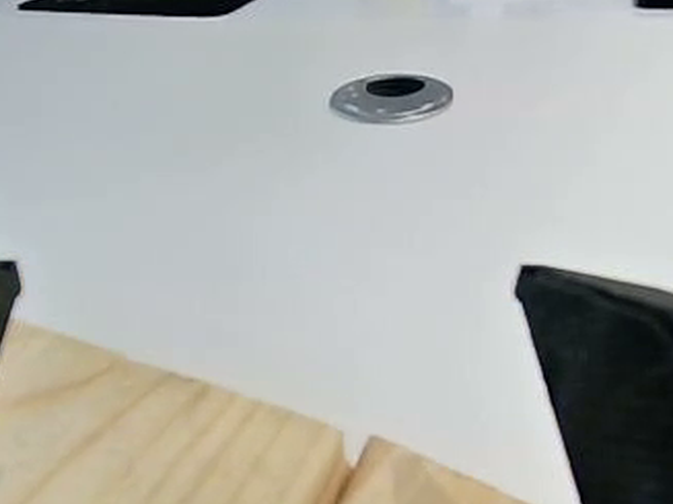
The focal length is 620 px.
[INFO] camera range to the spot at (336,274): 8 in
[INFO] range the spot at (52,344) to the spot at (604,420): 5 in
[INFO] the spot at (208,194) depth (from camera): 10 in
[INFO] the spot at (303,379) to the spot at (208,194) dist: 4 in
[INFO] closer to camera (the spot at (589,126) vs the spot at (604,420)): the spot at (604,420)
[INFO] nearer to lens (the spot at (387,149) / the spot at (303,379)): the spot at (303,379)
